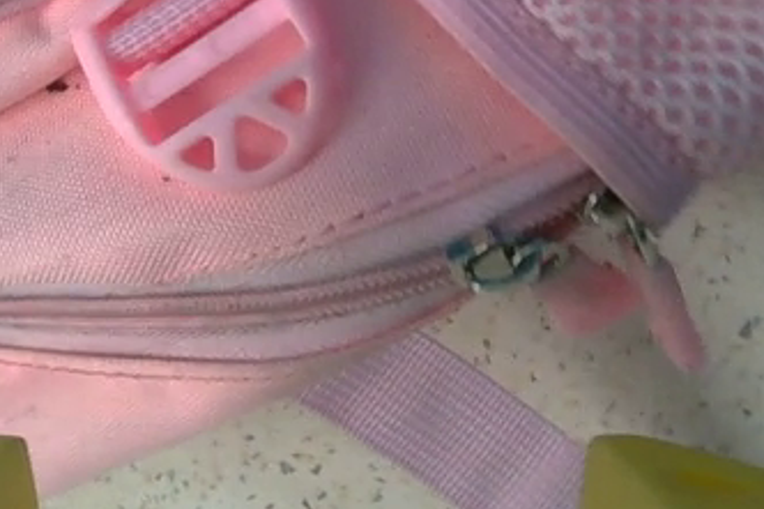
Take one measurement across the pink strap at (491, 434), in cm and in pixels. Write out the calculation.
Physical size ≈ 3.1 cm
Endpoints: (447, 497), (516, 400)
Size in pixels = √((516 − 447)² + (497 − 400)²) = 119 px
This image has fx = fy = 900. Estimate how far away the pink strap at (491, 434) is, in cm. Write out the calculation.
Depth = focal length × physical size ÷ size in pixels = 900 × 3.1 ÷ 119 = 23.4 cm
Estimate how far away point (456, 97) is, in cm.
12.9
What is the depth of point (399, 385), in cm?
24.4
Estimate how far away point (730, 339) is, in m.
0.211
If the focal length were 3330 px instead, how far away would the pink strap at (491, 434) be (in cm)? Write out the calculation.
Depth = focal length × physical size ÷ size in pixels = 3330 × 3.1 ÷ 119 = 86.7 cm
